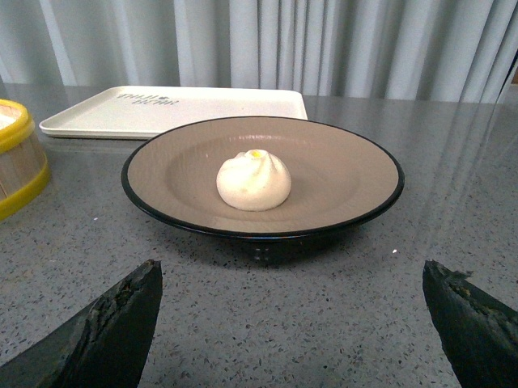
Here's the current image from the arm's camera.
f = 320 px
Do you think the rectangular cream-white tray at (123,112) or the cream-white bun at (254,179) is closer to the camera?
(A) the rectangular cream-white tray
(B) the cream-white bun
B
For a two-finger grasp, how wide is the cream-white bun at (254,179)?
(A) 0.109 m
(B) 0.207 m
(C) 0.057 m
C
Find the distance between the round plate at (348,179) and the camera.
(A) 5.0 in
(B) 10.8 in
B
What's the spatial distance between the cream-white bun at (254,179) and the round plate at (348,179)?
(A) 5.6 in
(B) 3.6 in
B
